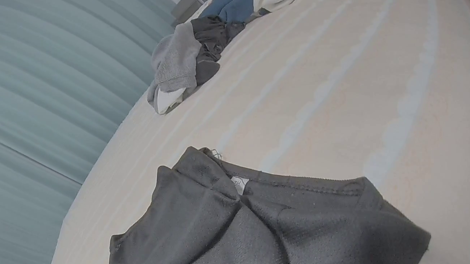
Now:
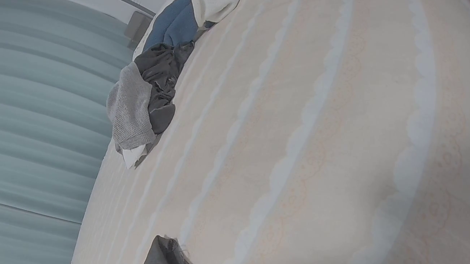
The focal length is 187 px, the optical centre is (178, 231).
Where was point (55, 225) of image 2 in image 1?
[56, 181]
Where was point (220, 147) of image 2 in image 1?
[267, 82]
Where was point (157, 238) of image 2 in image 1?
[190, 148]
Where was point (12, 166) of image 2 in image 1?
[29, 112]
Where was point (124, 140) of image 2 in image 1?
[166, 80]
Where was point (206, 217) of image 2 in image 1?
[250, 126]
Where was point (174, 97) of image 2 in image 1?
[220, 59]
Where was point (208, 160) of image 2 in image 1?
[254, 91]
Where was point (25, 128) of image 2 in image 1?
[52, 77]
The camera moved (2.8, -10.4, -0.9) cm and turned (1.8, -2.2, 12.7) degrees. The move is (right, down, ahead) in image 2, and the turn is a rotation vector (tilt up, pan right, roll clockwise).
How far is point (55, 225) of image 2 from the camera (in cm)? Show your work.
Same point in image 1: (56, 181)
Lens distortion: too large to triangulate
Depth by eye ≈ 146.5 cm
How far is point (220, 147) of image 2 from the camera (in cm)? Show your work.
Same point in image 1: (267, 82)
Lens distortion: too large to triangulate
Depth by eye ≈ 18.6 cm
